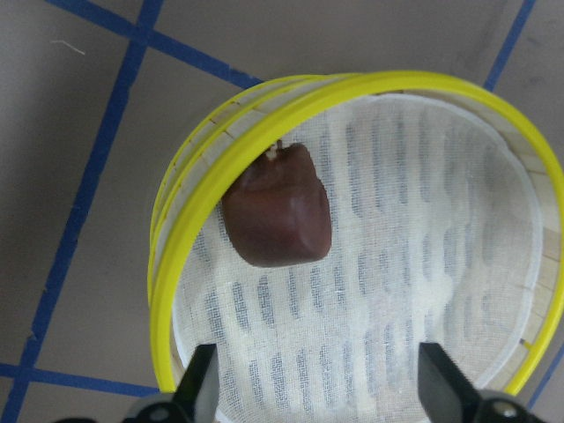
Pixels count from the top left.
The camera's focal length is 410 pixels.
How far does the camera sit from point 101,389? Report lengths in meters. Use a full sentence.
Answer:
Point 101,389 appears at a camera distance of 0.299 meters.
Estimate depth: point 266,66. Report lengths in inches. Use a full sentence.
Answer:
The estimated depth of point 266,66 from the camera is 10.6 inches.
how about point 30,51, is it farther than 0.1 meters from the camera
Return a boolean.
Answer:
true
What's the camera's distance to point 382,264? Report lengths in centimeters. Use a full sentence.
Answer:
Point 382,264 appears at a camera distance of 23.7 centimeters.
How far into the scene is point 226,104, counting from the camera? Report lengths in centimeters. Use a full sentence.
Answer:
The z-distance from the camera to point 226,104 is 25.8 centimeters.
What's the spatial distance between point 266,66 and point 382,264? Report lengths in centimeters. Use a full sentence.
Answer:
The estimated distance from point 382,264 to point 266,66 is 14.8 centimeters.
